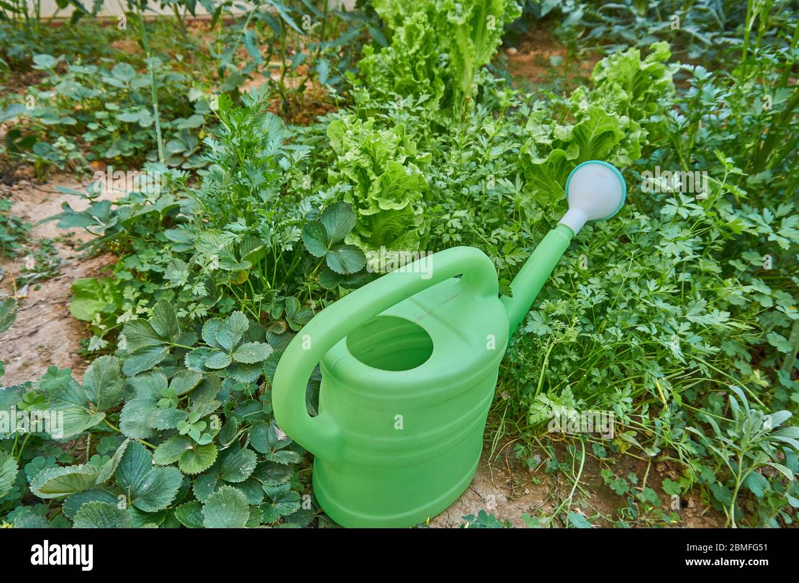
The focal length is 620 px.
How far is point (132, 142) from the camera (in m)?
1.381
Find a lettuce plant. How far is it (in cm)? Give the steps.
Position in the image: (378, 181)
Edge pixels: (351, 114), (402, 249)
Size in pixels = √((402 − 351)² + (249 − 114)²) = 144 px
True size ≈ 22.6 cm
Depth = focal length × true size ÷ size in pixels = 620 × 22.6 ÷ 144 = 97.3 cm
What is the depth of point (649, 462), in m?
0.941
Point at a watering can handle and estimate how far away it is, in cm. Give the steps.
Position in the image: (351, 319)
Edge pixels: (275, 415), (471, 247)
Size in pixels = √((471 − 275)² + (415 − 247)²) = 258 px
True size ≈ 27.9 cm
Depth = focal length × true size ÷ size in pixels = 620 × 27.9 ÷ 258 = 67.0 cm
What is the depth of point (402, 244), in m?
1.005
